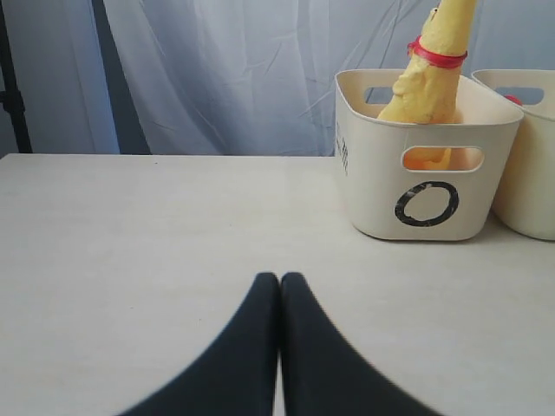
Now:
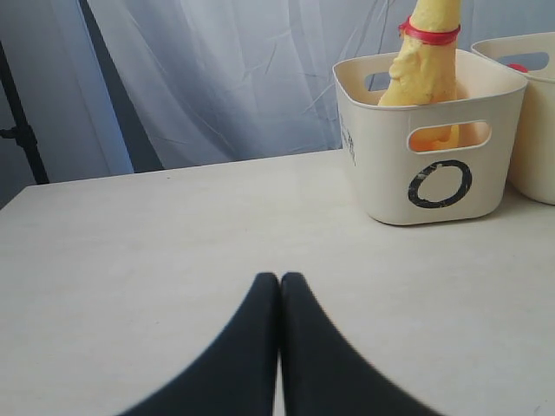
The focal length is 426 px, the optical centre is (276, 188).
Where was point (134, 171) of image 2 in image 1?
[121, 152]
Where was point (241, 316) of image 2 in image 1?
on the gripper
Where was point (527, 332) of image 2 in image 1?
[496, 358]
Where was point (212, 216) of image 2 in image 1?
[198, 207]
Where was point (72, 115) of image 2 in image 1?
[64, 87]
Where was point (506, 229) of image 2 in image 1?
[485, 255]
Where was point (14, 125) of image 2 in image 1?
[3, 89]
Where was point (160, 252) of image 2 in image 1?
[141, 237]
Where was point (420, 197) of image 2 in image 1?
[406, 214]
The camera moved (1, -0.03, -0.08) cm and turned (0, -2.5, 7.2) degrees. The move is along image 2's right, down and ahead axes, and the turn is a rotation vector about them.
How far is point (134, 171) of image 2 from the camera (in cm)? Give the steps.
Match in image 1: (121, 152)
Lens distortion: small
With the camera's turn undone = (121, 152) rotated by (0, 2.5, -7.2) degrees = (138, 171)
Shift in x = 138 - 134 = 4 px, too small to triangulate
Estimated depth: about 103.0 cm
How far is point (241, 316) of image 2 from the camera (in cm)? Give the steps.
Match in image 1: it moves with the camera, so can't triangulate
Estimated depth: about 9.0 cm
